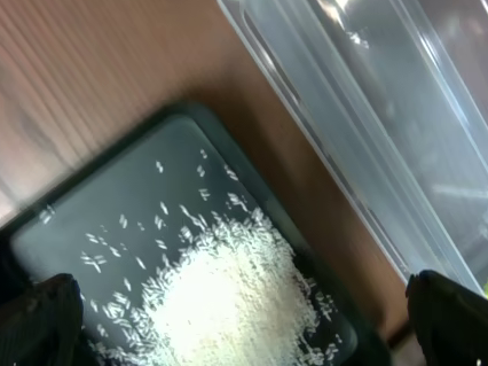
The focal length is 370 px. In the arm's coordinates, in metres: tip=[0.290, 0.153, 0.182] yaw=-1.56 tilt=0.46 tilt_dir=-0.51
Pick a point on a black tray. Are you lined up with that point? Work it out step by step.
Black tray: at (143, 183)
Spot straight below the gripper: (179, 191)
Offset right in the image ≈ -0.026 m
Offset up in the image ≈ 0.006 m
Image right, in the arm's axes = (cos(yaw), sin(yaw)) = (cos(-1.56), sin(-1.56)) = (0.011, -1.000)
Image up, in the arm's axes = (-sin(yaw), cos(yaw)) = (1.000, 0.011)
Move = offset right × image right + offset up × image up = -0.026 × (0.011, -1.000) + 0.006 × (1.000, 0.011) = (0.006, 0.026) m
Goal = tip + move = (0.290, 0.153) + (0.006, 0.026) = (0.296, 0.179) m
Distance to move = √(0.006² + 0.026²) = 0.027 m
Lined up (within 0.02 m)? 0.027 ≥ 0.02, so no
